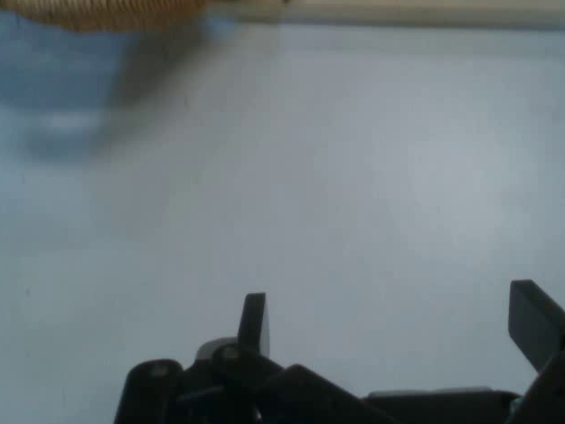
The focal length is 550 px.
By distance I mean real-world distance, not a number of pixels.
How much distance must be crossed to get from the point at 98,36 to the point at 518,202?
299mm

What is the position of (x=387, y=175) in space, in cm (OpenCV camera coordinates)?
(6.8, -2.4, 35.7)

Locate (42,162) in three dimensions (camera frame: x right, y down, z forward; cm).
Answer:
(-15.5, -3.2, 35.6)

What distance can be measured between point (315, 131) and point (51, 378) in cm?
22.3

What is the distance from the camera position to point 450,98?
14.46 inches

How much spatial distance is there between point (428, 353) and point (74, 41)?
1.007 ft

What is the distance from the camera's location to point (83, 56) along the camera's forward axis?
0.370 metres

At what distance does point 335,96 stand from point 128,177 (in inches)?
5.77

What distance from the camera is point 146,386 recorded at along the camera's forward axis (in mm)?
114

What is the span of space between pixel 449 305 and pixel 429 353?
3.3 cm

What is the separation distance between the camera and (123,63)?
1.213 feet

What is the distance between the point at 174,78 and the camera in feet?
1.209

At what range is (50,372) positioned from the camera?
331 millimetres

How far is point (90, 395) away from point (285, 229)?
0.153m

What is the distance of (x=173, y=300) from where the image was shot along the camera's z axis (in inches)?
13.39

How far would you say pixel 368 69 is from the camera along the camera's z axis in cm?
37.1

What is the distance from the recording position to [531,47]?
375mm

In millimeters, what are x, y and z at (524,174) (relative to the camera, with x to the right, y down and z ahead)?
(157, -24, 358)
